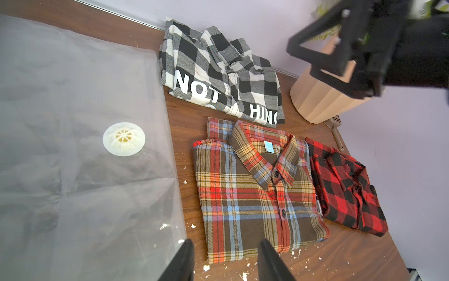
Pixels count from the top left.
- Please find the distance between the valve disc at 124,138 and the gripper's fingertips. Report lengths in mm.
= 218
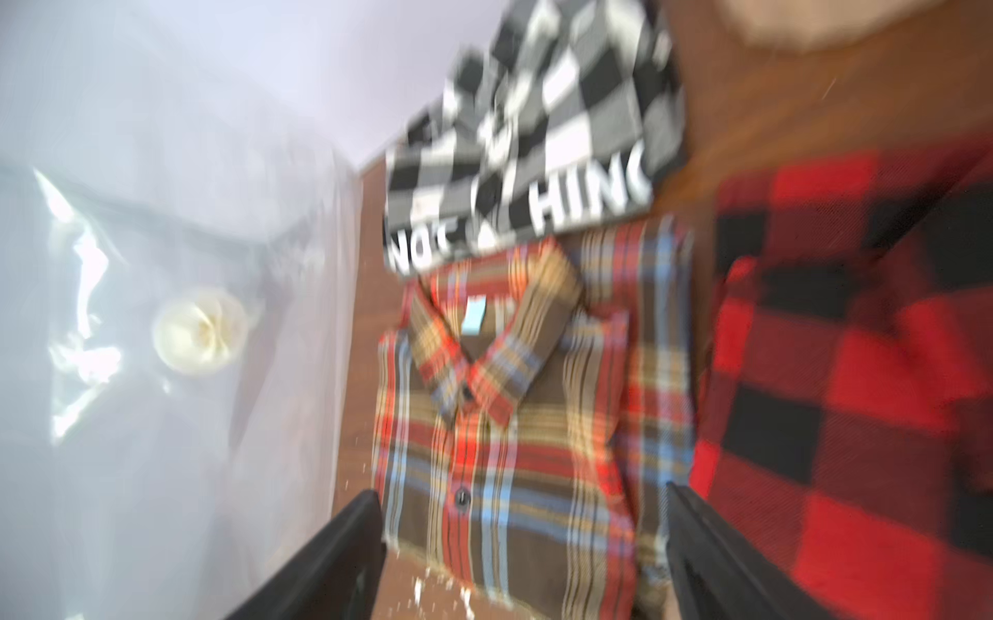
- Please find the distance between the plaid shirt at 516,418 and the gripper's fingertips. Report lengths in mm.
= 179
